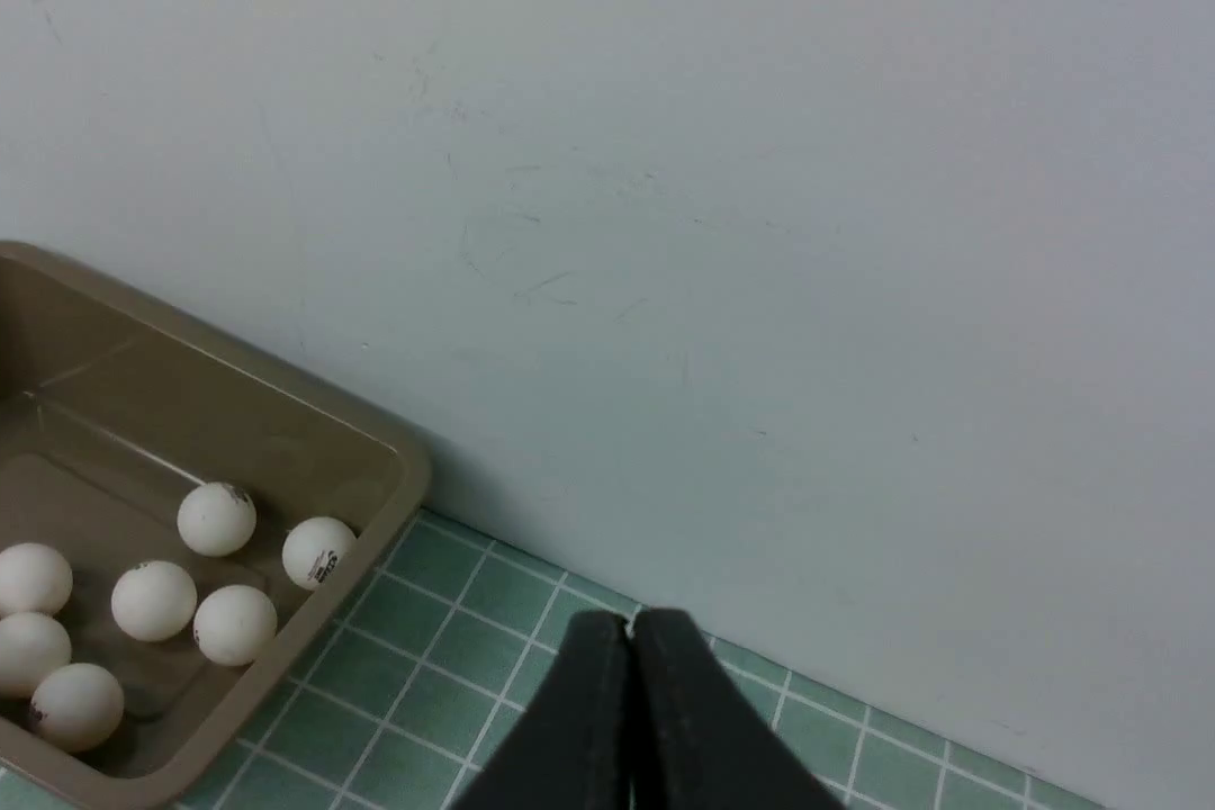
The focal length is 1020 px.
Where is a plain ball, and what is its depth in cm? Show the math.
Pixel: (29, 572)
Endpoints: (26, 544), (28, 611)
Span in the image = √((28 - 26)² + (611 - 544)²) = 67 px
True span ≈ 3.4 cm
Depth = focal length × true span / span in the image = 1020 × 3.4 / 67 = 51.8 cm
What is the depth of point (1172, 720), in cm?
49.9
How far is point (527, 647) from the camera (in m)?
0.571
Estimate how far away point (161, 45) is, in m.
0.449
